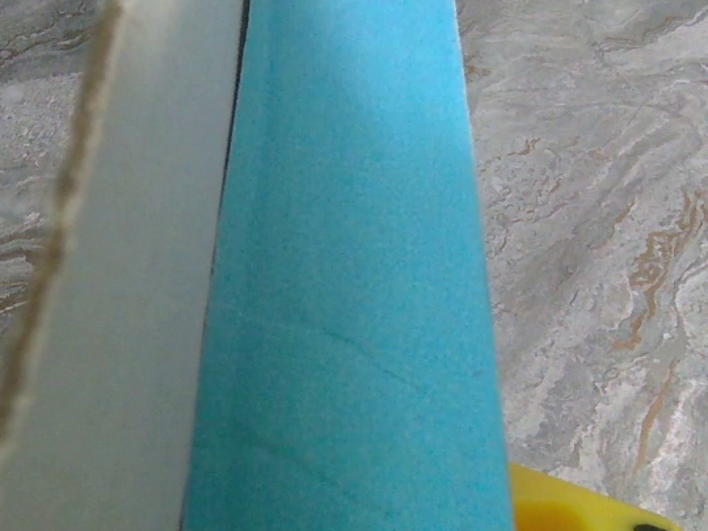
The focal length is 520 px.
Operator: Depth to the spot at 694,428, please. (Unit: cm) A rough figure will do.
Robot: It's roughly 17 centimeters from the lens.
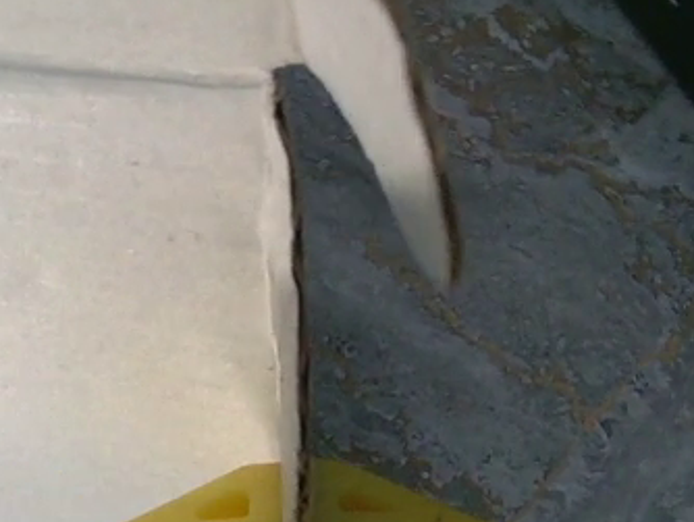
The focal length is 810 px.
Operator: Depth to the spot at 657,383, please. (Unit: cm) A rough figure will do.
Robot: It's roughly 21 centimeters from the lens.
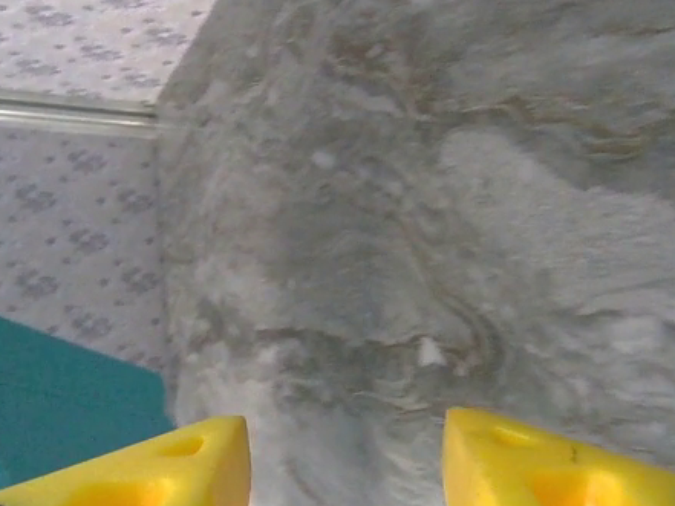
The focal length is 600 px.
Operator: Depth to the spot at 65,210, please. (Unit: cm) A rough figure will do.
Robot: It's roughly 81 centimeters from the lens.
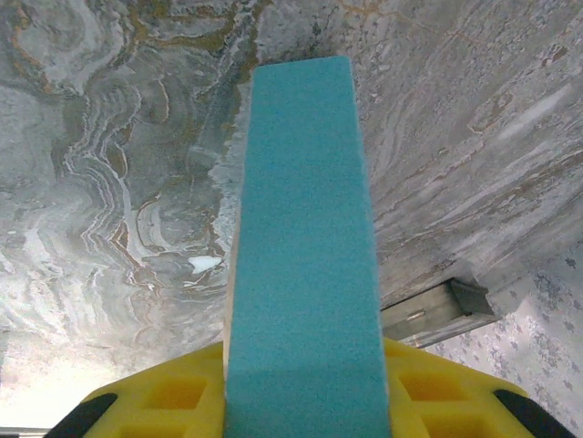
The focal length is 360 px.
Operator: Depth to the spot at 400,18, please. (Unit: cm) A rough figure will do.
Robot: It's roughly 10 centimeters from the lens.
